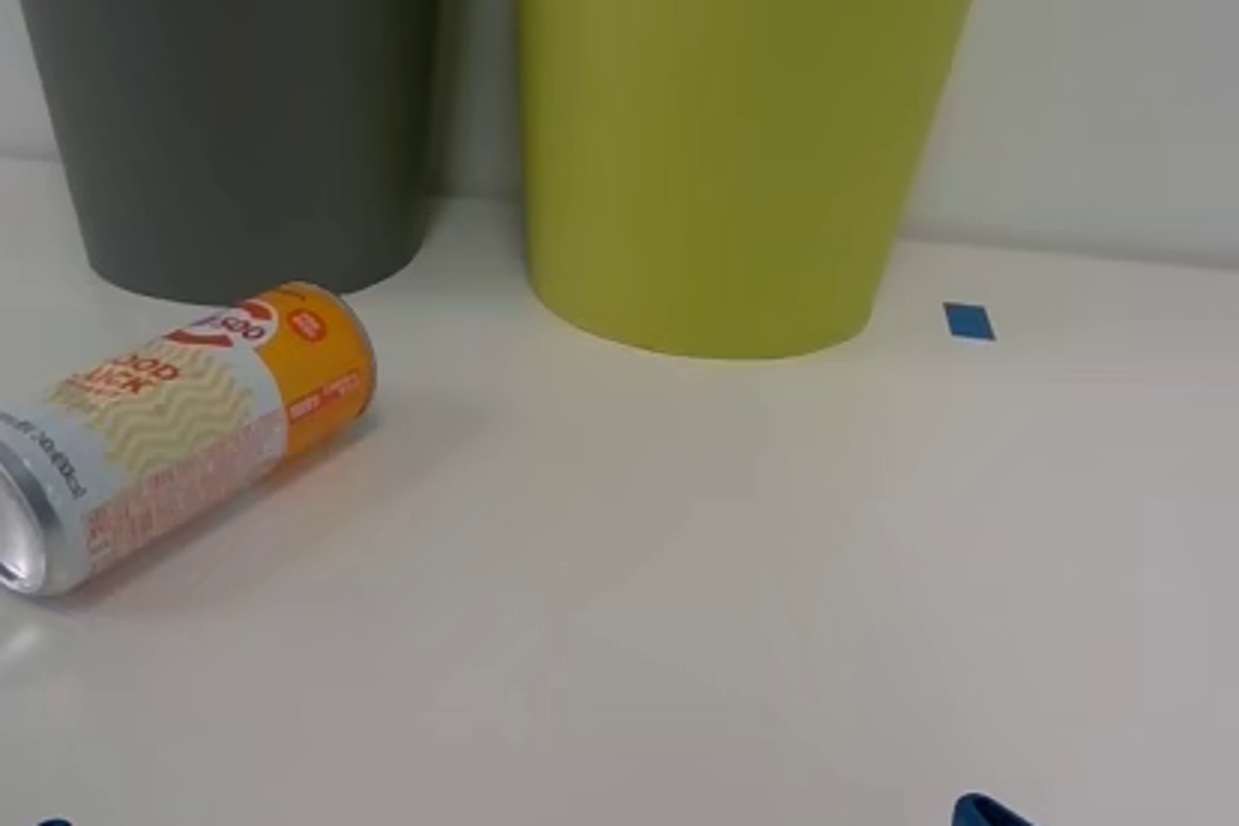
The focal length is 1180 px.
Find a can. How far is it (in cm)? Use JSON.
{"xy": [160, 432], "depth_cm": 33.1}
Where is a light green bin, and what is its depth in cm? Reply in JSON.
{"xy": [746, 7], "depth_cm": 40.6}
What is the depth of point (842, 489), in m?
0.403
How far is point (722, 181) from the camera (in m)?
0.445
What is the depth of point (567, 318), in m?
0.513
